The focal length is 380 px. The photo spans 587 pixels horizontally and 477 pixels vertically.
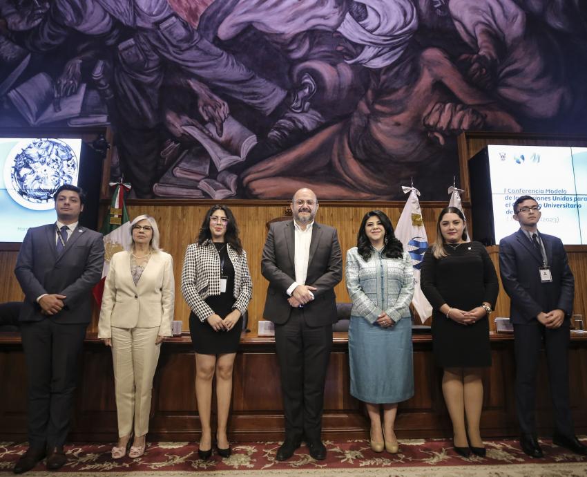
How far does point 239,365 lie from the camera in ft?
8.98

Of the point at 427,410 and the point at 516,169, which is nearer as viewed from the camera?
the point at 427,410

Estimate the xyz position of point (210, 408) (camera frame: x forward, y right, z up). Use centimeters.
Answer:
(246, -54, -110)

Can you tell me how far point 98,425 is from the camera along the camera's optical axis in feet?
8.77

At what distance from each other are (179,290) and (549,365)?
3.75 meters

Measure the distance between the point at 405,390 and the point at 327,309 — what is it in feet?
2.39

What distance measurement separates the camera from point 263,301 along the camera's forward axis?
4742mm

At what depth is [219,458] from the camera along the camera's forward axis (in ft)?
7.74

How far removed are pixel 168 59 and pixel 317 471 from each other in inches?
193

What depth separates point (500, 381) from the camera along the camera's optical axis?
2809 millimetres

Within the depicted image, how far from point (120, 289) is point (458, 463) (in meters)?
2.38

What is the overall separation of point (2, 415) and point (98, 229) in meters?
2.48

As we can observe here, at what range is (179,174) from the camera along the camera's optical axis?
484cm

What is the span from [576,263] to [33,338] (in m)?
5.63

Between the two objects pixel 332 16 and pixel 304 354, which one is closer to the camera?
pixel 304 354

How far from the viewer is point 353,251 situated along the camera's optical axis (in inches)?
106

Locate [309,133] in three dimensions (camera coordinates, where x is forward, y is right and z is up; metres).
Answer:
(4.93, 0.20, 1.36)

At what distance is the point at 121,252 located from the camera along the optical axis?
2607 millimetres

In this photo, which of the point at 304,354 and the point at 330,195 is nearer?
the point at 304,354

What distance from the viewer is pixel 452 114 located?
5035mm

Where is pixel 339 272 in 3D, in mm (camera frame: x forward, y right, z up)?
(2547, 307, -229)
